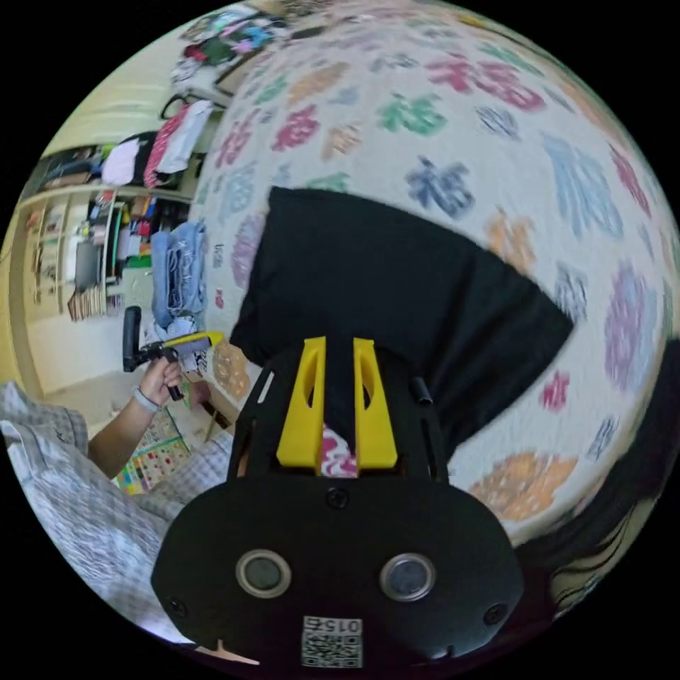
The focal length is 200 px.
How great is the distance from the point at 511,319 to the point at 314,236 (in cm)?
29.8

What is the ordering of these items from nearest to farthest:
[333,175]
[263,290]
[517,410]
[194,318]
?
[517,410]
[333,175]
[263,290]
[194,318]

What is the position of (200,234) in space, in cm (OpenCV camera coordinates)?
(-43.9, -33.9, 46.6)

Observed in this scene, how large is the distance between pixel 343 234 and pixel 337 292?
3.38 inches

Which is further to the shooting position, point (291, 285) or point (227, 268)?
point (227, 268)

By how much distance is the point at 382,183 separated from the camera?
0.735ft

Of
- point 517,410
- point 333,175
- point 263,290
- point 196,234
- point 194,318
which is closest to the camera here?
point 517,410

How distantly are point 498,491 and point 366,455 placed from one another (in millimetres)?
360

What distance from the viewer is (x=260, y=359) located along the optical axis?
41.3 centimetres

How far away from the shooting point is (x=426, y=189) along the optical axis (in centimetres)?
19.9

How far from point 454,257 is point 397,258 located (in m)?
0.072

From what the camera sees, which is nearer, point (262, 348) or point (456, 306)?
point (456, 306)

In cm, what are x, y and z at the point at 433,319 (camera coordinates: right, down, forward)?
(11.2, -3.2, 23.4)

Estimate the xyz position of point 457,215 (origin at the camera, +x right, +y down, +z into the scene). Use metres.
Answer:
(0.140, -0.159, 0.191)

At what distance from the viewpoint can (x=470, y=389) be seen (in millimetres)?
219

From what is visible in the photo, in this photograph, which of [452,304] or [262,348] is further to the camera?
[262,348]

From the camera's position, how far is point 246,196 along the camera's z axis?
36.8cm

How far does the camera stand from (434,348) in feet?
0.784

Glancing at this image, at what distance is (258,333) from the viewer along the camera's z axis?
399 millimetres

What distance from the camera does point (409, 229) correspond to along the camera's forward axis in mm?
222

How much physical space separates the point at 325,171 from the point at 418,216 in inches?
7.29

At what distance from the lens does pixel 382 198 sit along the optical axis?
0.231 m

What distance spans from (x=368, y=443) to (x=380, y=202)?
0.290m
